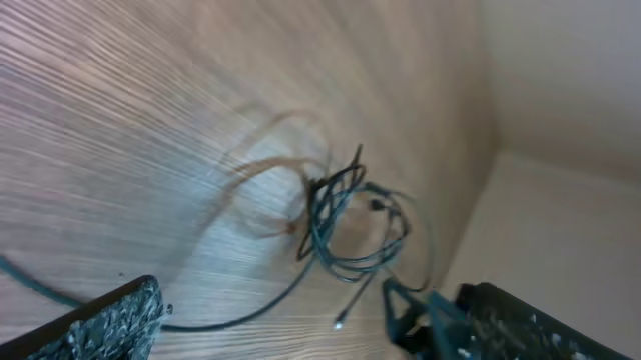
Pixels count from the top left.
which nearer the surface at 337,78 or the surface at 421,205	the surface at 337,78
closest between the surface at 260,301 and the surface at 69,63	the surface at 69,63
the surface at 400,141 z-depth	43.8cm
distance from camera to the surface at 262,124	25.2cm
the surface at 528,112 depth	69.4cm
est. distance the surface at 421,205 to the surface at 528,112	35.1cm
